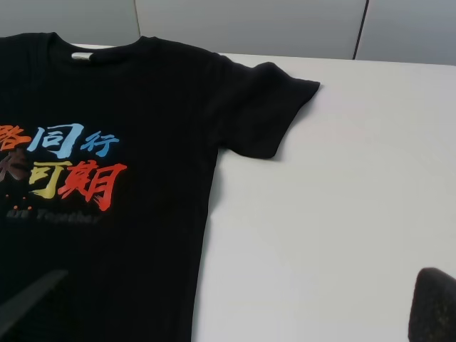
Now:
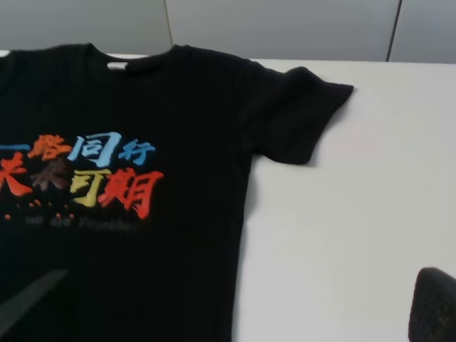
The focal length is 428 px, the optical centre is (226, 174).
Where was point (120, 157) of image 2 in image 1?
[81, 148]
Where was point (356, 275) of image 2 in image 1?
[318, 267]
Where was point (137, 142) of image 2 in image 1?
[101, 133]
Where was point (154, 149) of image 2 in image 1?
[118, 141]
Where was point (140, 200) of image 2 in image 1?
[101, 192]
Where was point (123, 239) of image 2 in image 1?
[83, 232]
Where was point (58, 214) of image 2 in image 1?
[15, 206]
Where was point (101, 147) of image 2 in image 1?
[62, 138]
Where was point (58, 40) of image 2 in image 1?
[22, 29]
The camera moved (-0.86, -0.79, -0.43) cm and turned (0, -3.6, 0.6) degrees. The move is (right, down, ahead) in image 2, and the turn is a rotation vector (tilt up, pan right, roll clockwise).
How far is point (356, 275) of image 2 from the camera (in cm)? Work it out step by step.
Match in image 1: (318, 267)
Lens distortion: small
With the camera's turn undone = (318, 267) rotated by (0, 3.6, -0.6) degrees = (348, 267)
Parallax in x = 348 - 356 = -8 px, too small to triangulate
Depth by eye ≈ 40.9 cm
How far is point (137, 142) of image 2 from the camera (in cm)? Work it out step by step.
Match in image 1: (101, 133)
Lens distortion: small
With the camera's turn undone = (101, 133) rotated by (0, 3.6, -0.6) degrees = (129, 135)
Parallax in x = 129 - 137 = -8 px, too small to triangulate
Depth by eye ≈ 55.2 cm
